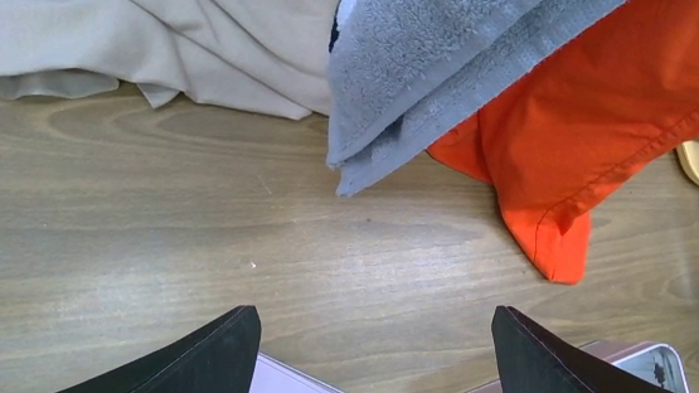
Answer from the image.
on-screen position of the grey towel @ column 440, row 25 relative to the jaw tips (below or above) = Above.
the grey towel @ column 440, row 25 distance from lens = 0.138 m.
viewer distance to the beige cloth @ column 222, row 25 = 0.307 m.
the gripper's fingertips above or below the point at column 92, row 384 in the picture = Above.
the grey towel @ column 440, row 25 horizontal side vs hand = Right.
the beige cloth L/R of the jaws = Left.
